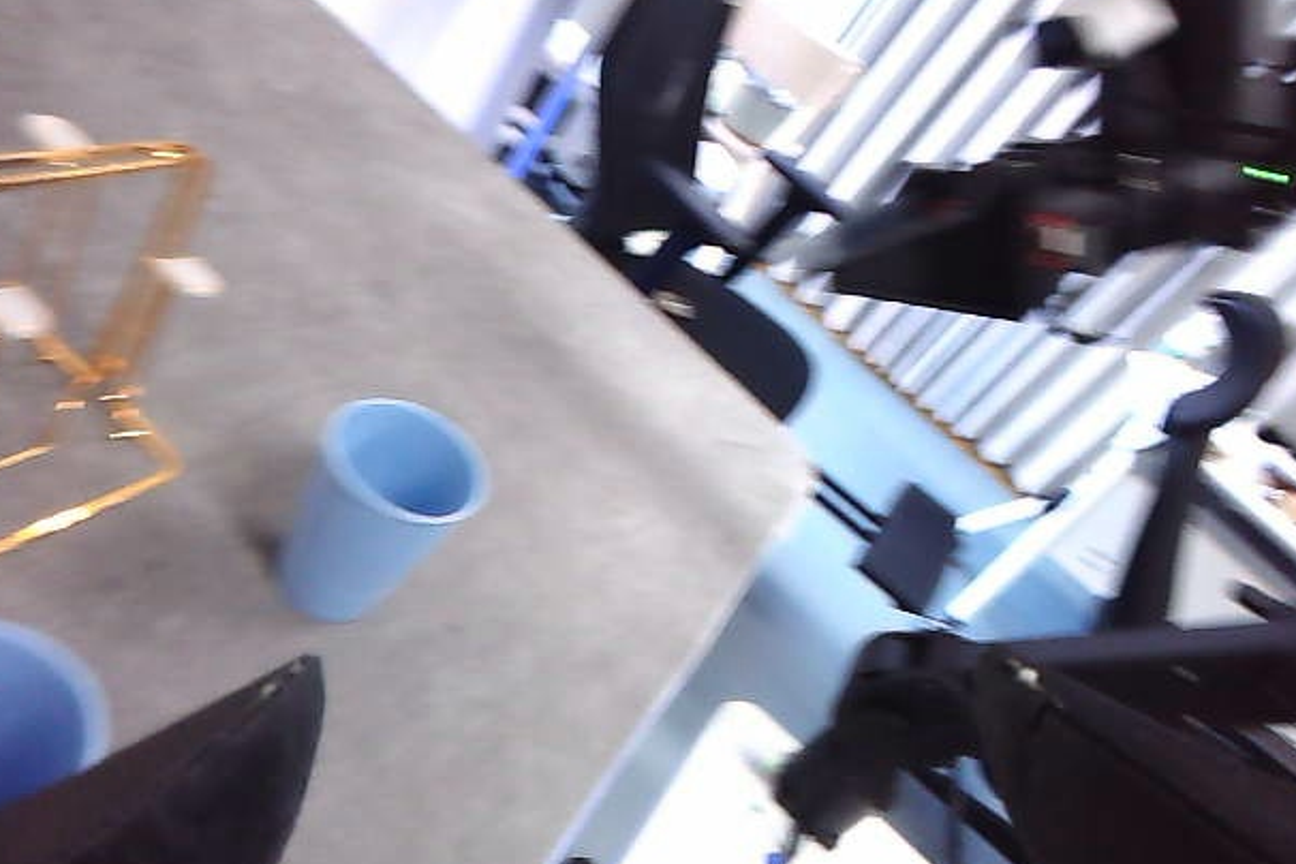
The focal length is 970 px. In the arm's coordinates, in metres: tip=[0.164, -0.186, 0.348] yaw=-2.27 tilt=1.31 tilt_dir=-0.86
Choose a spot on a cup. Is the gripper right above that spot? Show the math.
Cup: at (379, 507)
Spot straight below the gripper: below the image
Gap right in the image ≈ -0.012 m
Gap up in the image ≈ 0.276 m
Image right, in the arm's axes = (cos(yaw), sin(yaw)) = (cos(-2.27), sin(-2.27)) = (-0.644, -0.765)
Image up, in the arm's axes = (-sin(yaw), cos(yaw)) = (0.765, -0.644)
Move = gap right × image right + gap up × image up = -0.012 × (-0.644, -0.765) + 0.276 × (0.765, -0.644) = (0.219, -0.169) m
New position = tip + move = (0.164, -0.186) + (0.219, -0.169) = (0.383, -0.355) m
Length of the move = √(0.219² + (-0.169)²) = 0.277 m
Lined up (within 0.02 m)? 0.277 ≥ 0.02, so no
